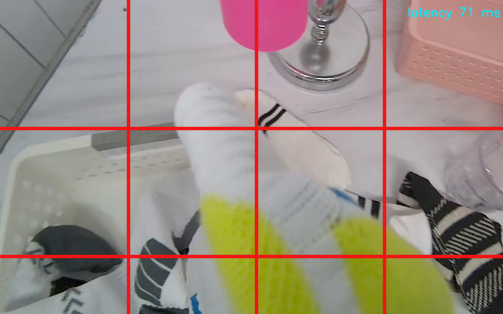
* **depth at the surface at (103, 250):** 332 mm
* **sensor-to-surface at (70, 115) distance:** 403 mm
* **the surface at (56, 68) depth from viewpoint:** 430 mm
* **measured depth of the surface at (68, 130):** 398 mm
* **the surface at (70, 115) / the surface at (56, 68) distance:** 75 mm
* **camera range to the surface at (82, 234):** 326 mm
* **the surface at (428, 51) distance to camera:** 347 mm
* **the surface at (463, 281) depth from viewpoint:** 305 mm
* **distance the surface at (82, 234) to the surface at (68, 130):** 133 mm
